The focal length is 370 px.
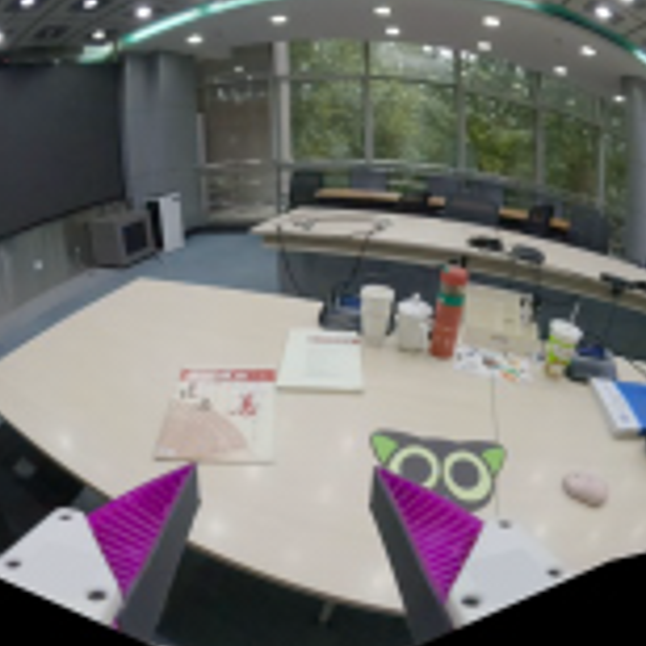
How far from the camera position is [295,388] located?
75.6 cm

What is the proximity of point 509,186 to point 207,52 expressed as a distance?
4748mm

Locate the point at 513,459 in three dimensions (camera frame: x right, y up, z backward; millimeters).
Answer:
(355, -242, -571)

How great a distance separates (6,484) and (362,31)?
526.1 centimetres

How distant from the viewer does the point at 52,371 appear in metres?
0.765

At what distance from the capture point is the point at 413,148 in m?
4.769

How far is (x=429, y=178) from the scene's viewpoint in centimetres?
445.8

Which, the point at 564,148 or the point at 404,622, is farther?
the point at 564,148

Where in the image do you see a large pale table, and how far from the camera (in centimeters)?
[174, 362], 83.5 centimeters

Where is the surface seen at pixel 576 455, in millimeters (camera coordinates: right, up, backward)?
(516, -253, -559)

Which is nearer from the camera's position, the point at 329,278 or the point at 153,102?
the point at 329,278

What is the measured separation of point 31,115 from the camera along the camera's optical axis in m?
2.488

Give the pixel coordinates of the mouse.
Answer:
(585, 488)

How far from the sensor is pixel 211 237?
198.27 inches

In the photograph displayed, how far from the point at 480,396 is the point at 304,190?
4195 mm

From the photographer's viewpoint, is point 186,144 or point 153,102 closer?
point 153,102

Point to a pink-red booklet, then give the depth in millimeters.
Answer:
[220, 408], 690 millimeters

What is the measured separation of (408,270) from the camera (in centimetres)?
228.4

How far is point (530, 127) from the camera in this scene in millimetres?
4138

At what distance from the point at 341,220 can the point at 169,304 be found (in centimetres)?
154.5

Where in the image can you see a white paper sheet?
(325, 358)
